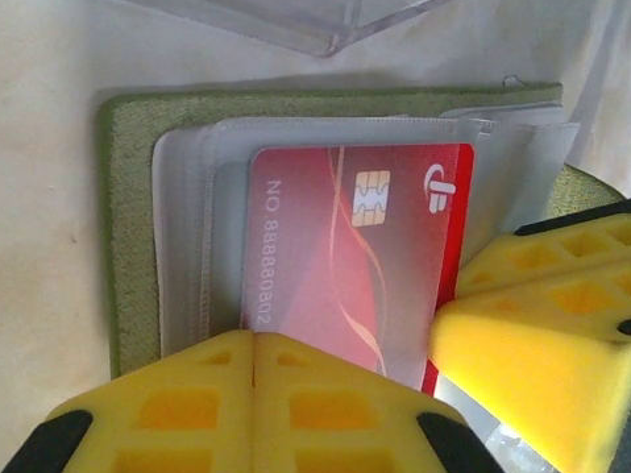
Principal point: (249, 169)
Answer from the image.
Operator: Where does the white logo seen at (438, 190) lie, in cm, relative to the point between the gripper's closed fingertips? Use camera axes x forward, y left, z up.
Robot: (1.2, -3.8, 3.0)
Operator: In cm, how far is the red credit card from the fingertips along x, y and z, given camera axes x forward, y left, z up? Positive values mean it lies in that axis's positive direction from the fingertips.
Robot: (0.4, -1.9, 2.3)
